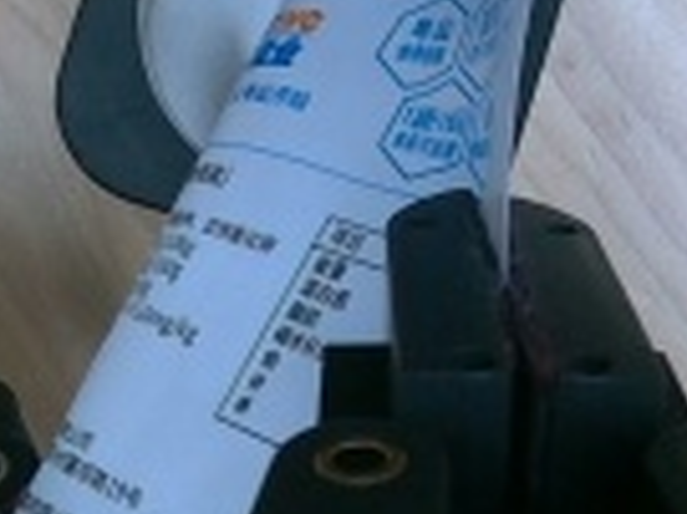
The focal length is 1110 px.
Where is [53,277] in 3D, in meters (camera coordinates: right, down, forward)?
(-0.066, 0.005, 0.257)

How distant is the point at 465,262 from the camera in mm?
97

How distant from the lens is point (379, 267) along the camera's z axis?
0.401 feet

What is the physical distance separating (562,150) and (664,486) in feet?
0.64

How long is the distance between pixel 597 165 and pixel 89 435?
172 mm

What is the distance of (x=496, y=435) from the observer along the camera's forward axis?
0.265 feet

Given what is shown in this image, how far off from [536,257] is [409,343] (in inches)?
1.00

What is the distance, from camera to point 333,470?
0.07 m

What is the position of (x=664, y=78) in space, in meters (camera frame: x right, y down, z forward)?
(0.077, -0.043, 0.262)

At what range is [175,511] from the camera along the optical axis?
0.361ft

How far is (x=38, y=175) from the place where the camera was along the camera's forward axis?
0.841ft

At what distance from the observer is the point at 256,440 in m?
0.11

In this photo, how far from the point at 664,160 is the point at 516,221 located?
153 millimetres

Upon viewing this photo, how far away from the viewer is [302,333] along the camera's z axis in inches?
4.73

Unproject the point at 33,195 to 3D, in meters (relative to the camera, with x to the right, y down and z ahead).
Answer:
(-0.071, -0.014, 0.256)

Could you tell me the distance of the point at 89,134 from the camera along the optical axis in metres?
0.17
